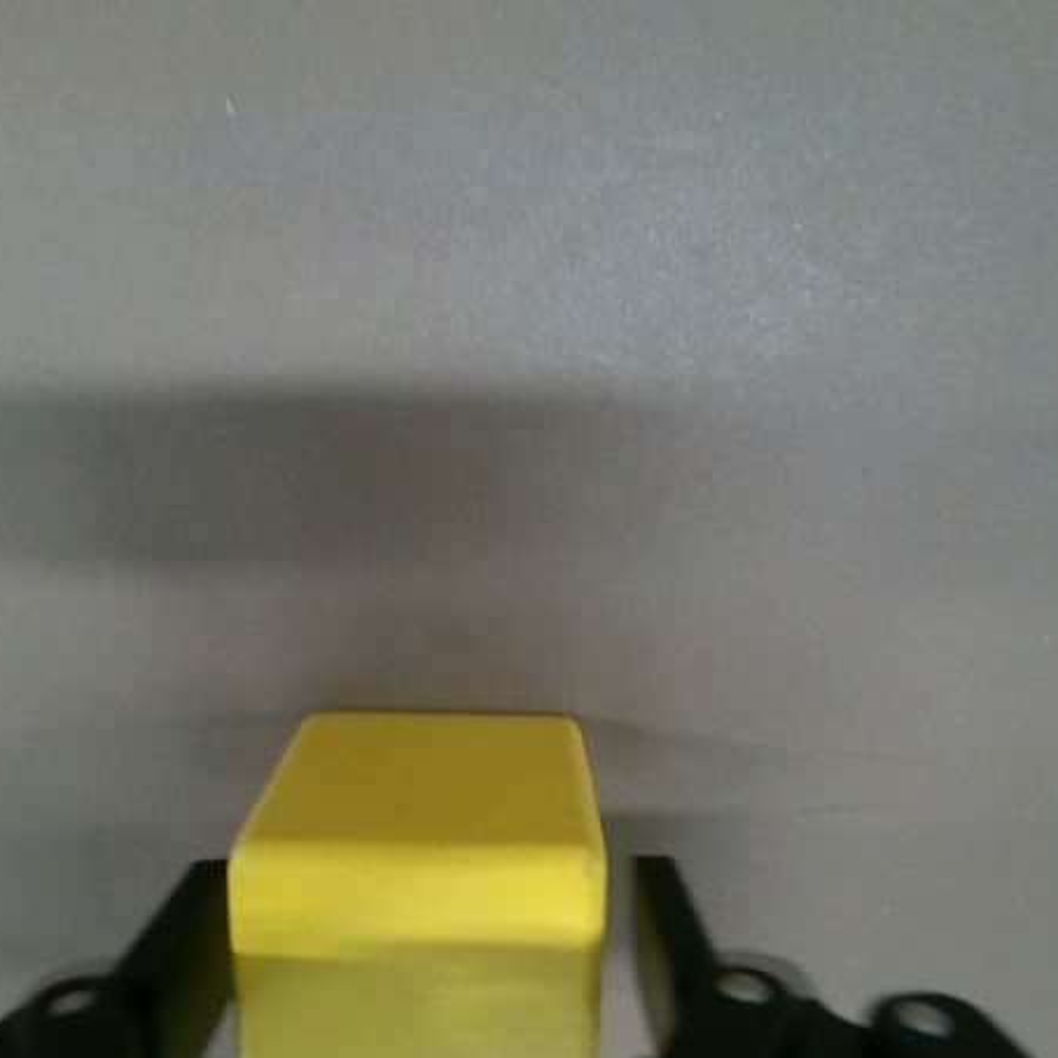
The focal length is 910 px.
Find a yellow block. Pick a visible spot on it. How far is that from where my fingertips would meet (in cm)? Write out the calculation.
Where the fingertips would meet: pixel (434, 893), depth ≈ 16.4 cm
Yellow block: pixel (419, 865), depth ≈ 11.2 cm
Ahead = object depth - fingertip depth = 11.2 - 16.4 = -5.2 cm
Right of the fingertips ≈ 0.1 cm
Down from the fingertips ≈ -2.2 cm
Total distance = √(ahead² + right² + down²) = √((-5.2)² + 0.1² + (-2.2)²) = 5.6 cm
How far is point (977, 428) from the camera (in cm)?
14.4
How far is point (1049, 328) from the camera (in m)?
0.141
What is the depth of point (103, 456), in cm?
14.6
